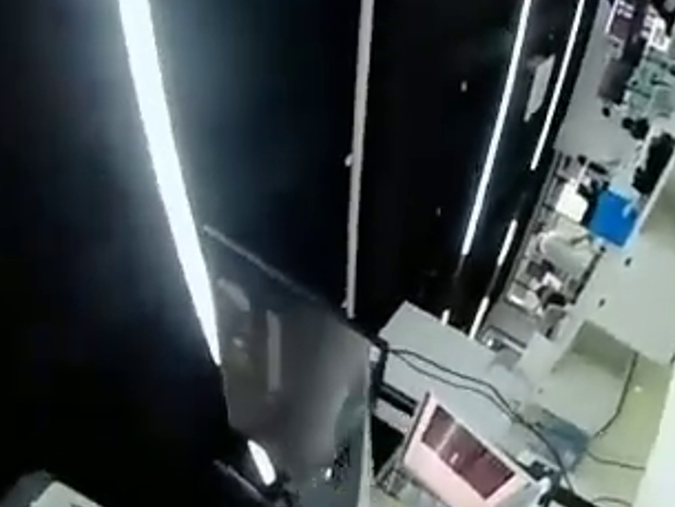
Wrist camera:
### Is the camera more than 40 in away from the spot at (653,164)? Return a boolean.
True

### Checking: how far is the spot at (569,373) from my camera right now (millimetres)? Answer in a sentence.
In this image, the depth of the spot at (569,373) is roughly 3401 mm.

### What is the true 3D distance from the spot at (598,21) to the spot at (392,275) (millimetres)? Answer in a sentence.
The Euclidean distance from the spot at (598,21) to the spot at (392,275) measures 4241 mm.

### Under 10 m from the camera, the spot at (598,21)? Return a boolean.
True

